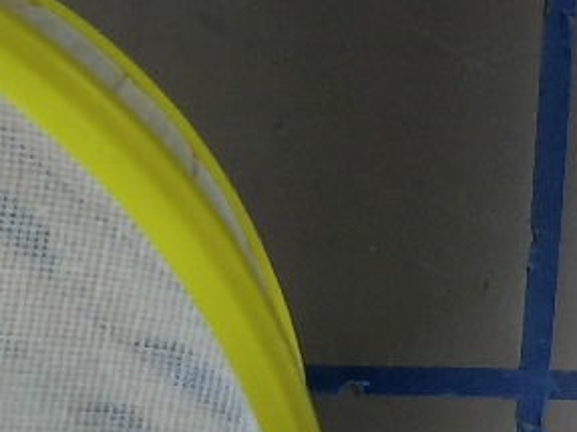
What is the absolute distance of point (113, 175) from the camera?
4.47 inches

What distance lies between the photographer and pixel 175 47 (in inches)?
11.29

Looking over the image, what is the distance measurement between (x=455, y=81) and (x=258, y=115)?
62 millimetres

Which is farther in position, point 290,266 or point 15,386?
point 290,266

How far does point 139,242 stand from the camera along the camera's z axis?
138 millimetres

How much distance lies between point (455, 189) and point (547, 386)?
7.3cm

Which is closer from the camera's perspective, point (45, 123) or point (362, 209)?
point (45, 123)

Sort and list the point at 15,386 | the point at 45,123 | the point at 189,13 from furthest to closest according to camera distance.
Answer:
the point at 189,13 → the point at 15,386 → the point at 45,123

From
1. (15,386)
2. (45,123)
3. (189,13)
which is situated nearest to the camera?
(45,123)

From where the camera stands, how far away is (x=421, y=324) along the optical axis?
304 mm

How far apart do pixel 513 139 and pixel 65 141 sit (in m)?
0.209

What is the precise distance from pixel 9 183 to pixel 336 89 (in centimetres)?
16.8

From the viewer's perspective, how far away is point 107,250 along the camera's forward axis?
0.139 metres

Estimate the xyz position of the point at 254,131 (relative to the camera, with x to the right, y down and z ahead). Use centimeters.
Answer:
(-1.1, -2.6, 29.2)

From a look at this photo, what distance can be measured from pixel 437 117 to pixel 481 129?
0.047 feet

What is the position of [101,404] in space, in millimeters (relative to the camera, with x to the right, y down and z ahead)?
(-30, 30, 148)

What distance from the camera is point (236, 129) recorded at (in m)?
0.291

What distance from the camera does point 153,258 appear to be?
0.139 meters

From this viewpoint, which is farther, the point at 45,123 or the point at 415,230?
the point at 415,230

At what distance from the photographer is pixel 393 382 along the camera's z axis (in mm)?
307

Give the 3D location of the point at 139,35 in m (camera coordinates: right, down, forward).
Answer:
(-0.045, -0.055, 0.286)

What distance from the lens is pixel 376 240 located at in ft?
0.981

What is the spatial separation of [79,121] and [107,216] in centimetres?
2.8
